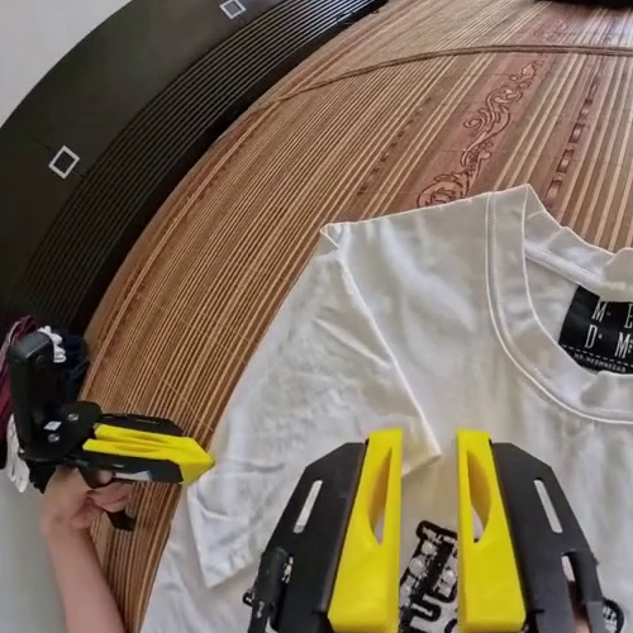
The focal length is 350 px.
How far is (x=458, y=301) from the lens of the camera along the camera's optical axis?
269 mm

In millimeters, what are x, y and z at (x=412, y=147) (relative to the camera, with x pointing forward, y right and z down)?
(437, 111, -226)

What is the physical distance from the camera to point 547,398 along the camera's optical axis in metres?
0.190

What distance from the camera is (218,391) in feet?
1.398

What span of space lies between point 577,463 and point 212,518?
13.23 inches

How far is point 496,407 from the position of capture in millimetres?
210

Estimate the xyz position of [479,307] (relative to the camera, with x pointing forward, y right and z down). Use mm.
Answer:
(255, 124, -11)

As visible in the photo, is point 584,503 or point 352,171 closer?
point 584,503

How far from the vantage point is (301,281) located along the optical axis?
397 millimetres

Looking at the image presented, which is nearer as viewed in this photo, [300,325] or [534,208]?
[534,208]

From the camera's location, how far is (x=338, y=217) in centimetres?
44.7

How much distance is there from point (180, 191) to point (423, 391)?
3.396 ft

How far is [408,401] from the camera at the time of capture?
250mm

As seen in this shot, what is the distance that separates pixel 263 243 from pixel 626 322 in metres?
0.460

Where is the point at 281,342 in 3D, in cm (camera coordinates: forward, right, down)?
(37.1, -3.6, 2.6)

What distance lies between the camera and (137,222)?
1288 mm

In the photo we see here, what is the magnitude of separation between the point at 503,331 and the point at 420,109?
40.8 centimetres

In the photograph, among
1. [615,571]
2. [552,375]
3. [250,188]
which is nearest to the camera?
[615,571]

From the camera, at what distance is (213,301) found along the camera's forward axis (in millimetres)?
533

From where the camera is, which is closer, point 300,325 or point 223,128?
point 300,325

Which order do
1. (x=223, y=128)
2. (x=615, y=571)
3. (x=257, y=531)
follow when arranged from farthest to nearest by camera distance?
(x=223, y=128) → (x=257, y=531) → (x=615, y=571)

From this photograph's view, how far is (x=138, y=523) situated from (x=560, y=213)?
0.625m

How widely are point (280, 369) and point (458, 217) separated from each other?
0.221 meters
